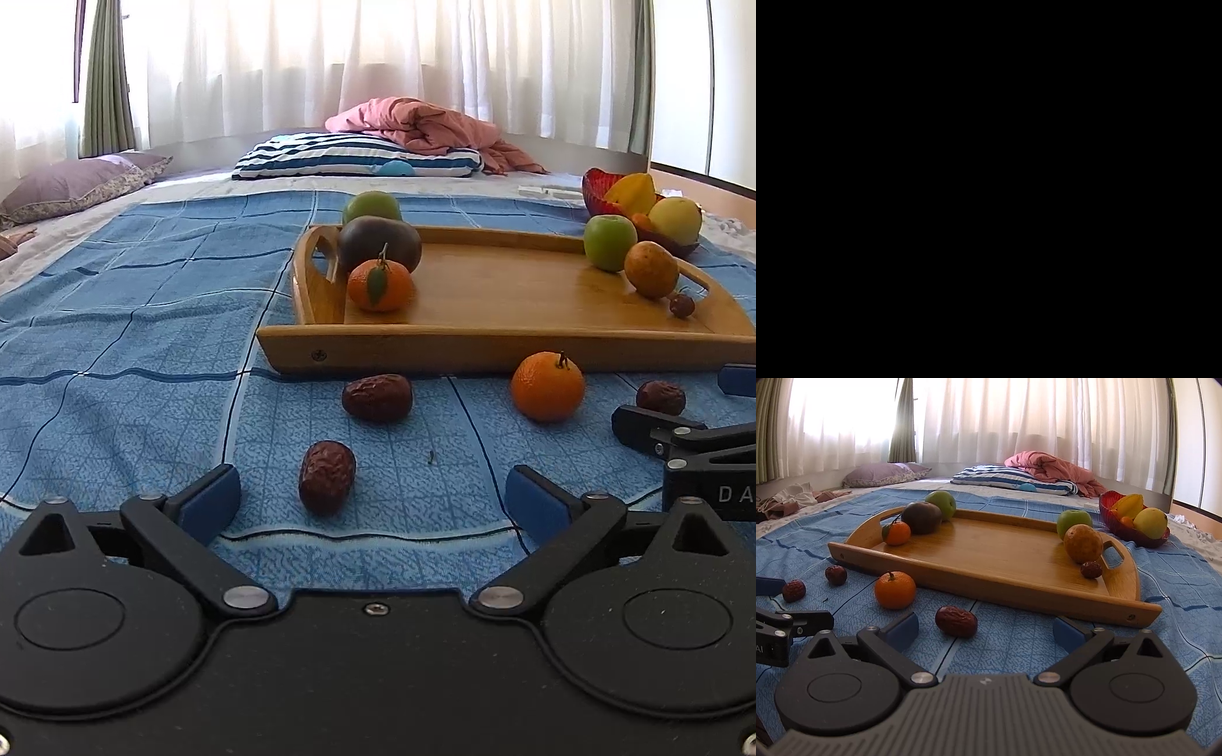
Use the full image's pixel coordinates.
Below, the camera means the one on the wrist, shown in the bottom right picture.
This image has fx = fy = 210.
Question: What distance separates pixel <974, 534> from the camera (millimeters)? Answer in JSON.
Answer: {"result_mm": 336}

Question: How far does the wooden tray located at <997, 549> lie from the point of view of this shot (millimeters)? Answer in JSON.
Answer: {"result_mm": 285}

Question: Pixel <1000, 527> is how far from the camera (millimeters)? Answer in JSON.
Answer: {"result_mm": 379}

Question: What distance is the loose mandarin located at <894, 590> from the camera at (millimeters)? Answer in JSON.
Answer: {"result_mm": 160}

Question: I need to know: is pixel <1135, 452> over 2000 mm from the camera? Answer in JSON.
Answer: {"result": false}

